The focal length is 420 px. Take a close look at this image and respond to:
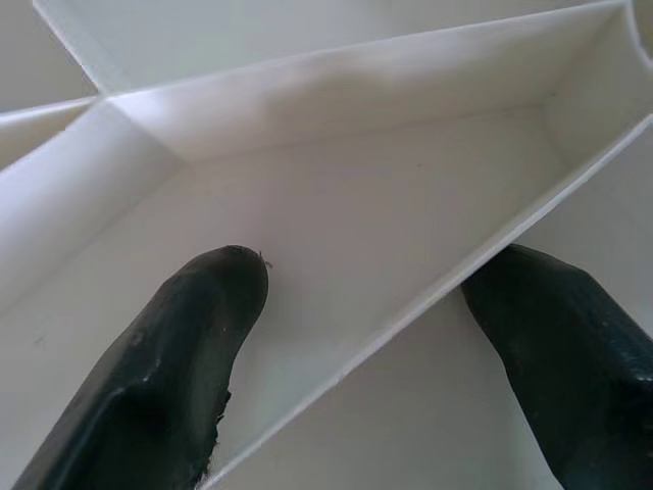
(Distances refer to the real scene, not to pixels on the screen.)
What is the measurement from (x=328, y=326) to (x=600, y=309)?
5.8 centimetres

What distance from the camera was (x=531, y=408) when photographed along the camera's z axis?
73 millimetres

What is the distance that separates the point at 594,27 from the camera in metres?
0.08

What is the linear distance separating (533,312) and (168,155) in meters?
0.10

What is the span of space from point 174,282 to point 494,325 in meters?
0.06

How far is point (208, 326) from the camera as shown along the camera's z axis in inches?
2.66

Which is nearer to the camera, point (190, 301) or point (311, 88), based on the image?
point (190, 301)

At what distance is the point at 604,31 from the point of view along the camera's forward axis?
3.00 inches

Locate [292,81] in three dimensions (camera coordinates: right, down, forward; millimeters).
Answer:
(-9, -39, 97)

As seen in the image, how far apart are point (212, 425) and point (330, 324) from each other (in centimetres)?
3.8

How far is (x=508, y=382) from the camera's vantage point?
0.08 m

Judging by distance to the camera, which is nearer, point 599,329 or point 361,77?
point 599,329

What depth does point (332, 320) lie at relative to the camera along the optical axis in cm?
10.2

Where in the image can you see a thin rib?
(408, 317)

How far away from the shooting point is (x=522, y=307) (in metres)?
0.07

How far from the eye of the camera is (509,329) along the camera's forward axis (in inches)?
3.06

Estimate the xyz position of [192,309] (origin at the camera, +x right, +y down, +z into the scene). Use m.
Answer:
(-0.022, 0.010, 0.066)
